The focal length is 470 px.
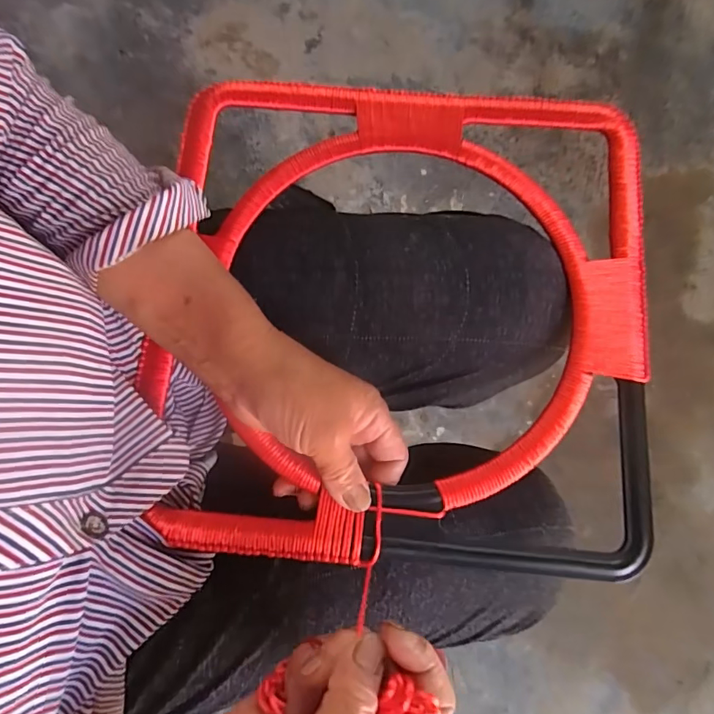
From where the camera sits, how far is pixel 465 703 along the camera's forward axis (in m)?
0.63

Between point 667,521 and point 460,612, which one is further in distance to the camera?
point 667,521

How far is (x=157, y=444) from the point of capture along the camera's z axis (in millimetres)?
271

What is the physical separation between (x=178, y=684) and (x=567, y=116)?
0.47m

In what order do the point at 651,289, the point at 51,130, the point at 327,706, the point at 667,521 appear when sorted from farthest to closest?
the point at 651,289, the point at 667,521, the point at 51,130, the point at 327,706

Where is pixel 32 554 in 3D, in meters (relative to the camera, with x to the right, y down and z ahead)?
(-0.143, 0.087, 0.206)

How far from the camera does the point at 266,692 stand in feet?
0.79

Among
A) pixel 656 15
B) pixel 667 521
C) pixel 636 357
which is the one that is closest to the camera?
pixel 636 357

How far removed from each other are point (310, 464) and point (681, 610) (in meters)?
0.65

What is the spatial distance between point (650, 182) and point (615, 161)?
0.58 m

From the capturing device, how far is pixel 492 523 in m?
0.34

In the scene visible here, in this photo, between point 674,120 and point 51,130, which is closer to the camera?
point 51,130

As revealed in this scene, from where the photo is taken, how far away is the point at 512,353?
319 mm

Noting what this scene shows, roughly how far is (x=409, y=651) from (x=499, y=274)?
0.23 m

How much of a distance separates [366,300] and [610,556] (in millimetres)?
219

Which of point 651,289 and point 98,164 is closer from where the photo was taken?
point 98,164

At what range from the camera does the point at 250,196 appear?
1.101ft

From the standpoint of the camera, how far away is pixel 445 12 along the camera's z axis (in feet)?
2.82

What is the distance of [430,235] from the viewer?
31.9 cm

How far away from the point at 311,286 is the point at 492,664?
60.8cm

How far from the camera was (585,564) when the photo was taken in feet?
0.92

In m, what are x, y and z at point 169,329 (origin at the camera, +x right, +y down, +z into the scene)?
(-0.112, -0.017, 0.278)

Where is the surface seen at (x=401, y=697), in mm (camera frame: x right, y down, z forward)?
(20, 153, 211)
